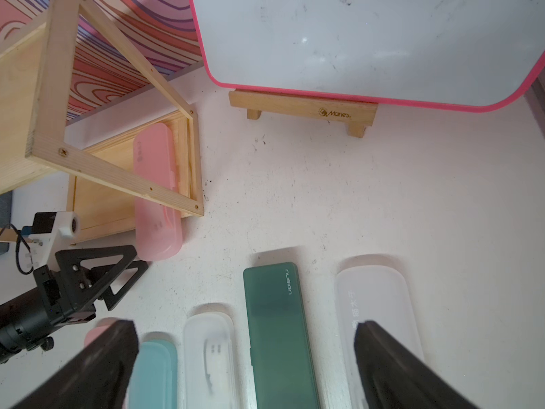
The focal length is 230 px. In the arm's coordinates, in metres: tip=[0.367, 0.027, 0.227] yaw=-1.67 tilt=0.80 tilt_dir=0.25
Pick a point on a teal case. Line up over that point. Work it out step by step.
Teal case: pixel (284, 372)
Where the gripper would land: (306, 294)
Error right in the image ≈ -0.027 m
Error up in the image ≈ -0.078 m
Image right, in the arm's axes = (cos(yaw), sin(yaw)) = (cos(-1.67), sin(-1.67)) = (-0.099, -0.995)
Image up, in the arm's axes = (-sin(yaw), cos(yaw)) = (0.995, -0.099)
Move = error right × image right + error up × image up = -0.027 × (-0.099, -0.995) + (-0.078) × (0.995, -0.099) = (-0.075, 0.035) m
Goal = tip + move = (0.367, 0.027) + (-0.075, 0.035) = (0.292, 0.062) m
Distance to move = √((-0.075)² + 0.035²) = 0.083 m
Lined up to begin with (within 0.02 m)? 0.083 ≥ 0.02, so no
